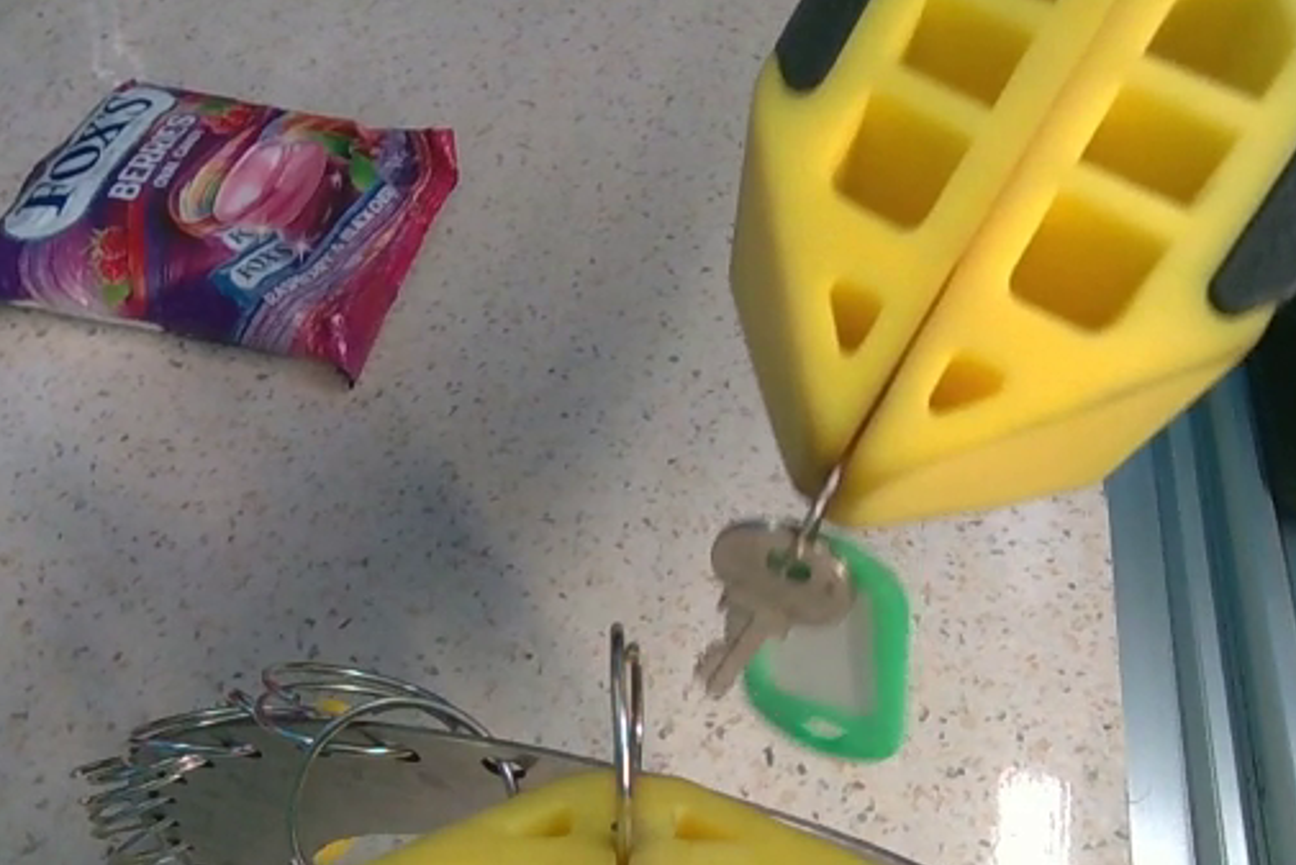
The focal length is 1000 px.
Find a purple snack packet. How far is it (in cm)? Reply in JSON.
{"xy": [196, 214], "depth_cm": 34.9}
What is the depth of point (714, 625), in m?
0.294
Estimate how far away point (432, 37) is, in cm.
48.5
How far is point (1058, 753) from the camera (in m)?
0.274
